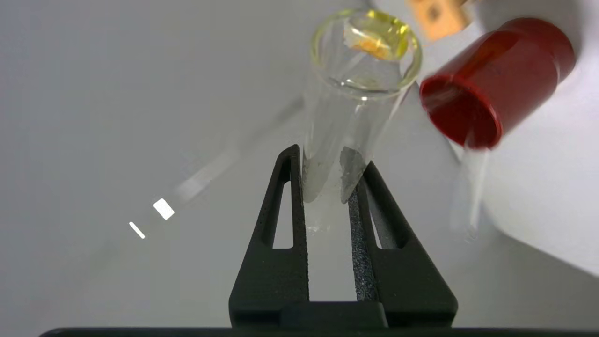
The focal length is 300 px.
Q1. width of the dark red cup @ <487, 89>? No need to be exact.
A1. It measures about 7 centimetres.

